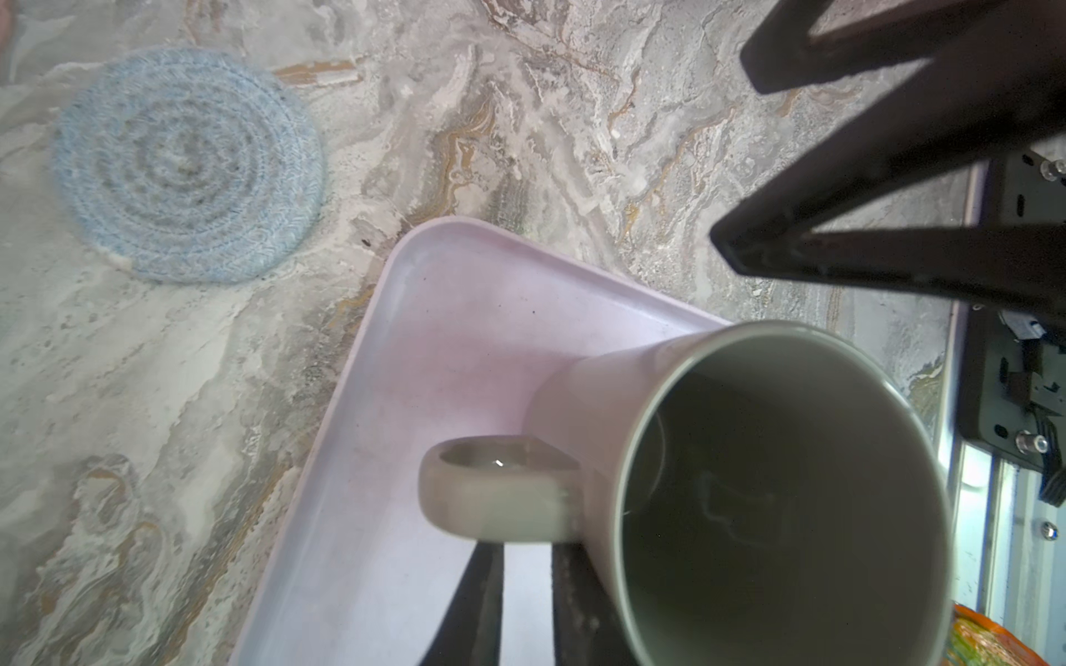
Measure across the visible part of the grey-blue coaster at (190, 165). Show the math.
Physical size ≈ 10.4 cm
Edge pixels: (188, 48), (188, 282)
Size in the image = 282 - 48 = 234 px
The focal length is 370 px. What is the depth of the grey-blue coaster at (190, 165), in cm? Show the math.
Distance from the camera = focal length · physical size / size in the image = 370 · 10.4 / 234 = 16.4 cm
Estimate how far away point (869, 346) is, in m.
0.226
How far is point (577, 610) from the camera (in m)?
0.066
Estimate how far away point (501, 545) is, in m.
0.083
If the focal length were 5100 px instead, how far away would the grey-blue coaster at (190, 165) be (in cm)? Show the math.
Distance from the camera = focal length · physical size / size in the image = 5100 · 10.4 / 234 = 226.7 cm
